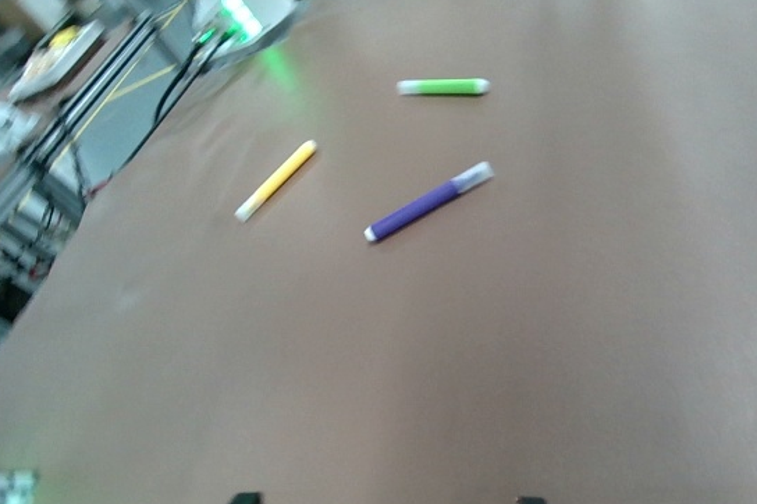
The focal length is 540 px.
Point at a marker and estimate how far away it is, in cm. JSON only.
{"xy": [472, 178], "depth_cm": 50.0}
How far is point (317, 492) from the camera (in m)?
0.380
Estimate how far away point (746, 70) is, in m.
0.440
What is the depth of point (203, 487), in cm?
43.0
